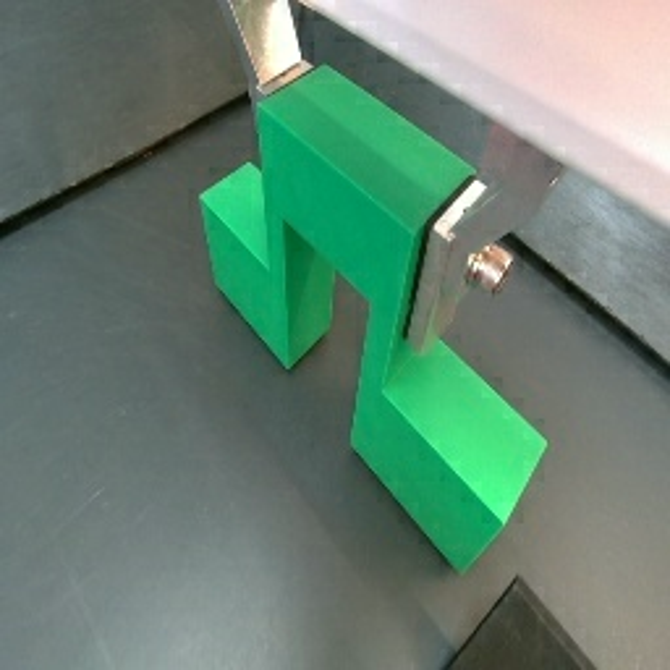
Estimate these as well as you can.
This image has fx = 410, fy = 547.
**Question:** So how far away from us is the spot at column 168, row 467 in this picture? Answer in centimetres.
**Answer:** 17.9

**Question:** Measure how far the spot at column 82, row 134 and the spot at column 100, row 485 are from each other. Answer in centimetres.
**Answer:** 16.8

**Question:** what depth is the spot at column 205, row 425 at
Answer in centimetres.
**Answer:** 18.9

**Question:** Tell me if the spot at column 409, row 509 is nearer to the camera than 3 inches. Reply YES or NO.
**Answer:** NO

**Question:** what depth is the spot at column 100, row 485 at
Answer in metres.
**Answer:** 0.173

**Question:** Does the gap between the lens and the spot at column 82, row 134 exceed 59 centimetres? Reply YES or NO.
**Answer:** NO

